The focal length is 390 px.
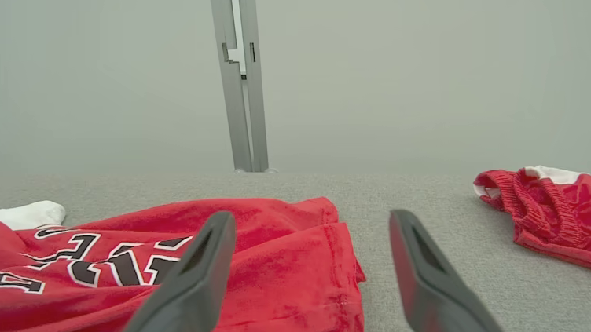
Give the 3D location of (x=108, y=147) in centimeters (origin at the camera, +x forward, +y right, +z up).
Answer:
(88.3, -42.7, 4.2)

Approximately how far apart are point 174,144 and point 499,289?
724mm

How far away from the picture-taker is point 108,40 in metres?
0.783

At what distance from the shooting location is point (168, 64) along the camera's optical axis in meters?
0.790

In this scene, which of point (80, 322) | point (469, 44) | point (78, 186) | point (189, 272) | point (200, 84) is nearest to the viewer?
point (189, 272)

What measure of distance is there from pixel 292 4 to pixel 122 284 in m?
0.596

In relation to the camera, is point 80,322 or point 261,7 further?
point 261,7

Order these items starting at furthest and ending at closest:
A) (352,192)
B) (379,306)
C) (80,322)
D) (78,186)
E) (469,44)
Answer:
(469,44) > (78,186) > (352,192) > (379,306) > (80,322)

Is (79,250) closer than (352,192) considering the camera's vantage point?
Yes

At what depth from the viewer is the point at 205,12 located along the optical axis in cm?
74.2

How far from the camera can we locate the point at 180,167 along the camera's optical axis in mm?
882

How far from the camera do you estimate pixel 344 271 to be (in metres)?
0.257

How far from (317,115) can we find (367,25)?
0.192 metres

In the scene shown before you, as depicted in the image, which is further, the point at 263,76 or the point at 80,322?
the point at 263,76

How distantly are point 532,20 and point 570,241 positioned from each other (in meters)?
0.517

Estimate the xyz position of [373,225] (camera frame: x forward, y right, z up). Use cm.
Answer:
(37.9, 7.7, -5.9)

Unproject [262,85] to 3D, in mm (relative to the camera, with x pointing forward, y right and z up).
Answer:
(786, -67, 159)

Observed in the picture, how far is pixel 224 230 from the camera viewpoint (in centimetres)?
10.1

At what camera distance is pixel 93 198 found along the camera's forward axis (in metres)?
0.465

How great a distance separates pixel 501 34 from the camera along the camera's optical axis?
0.698 m

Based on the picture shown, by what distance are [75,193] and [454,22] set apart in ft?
2.176

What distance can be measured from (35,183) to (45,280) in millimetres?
315

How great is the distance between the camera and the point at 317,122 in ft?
2.633
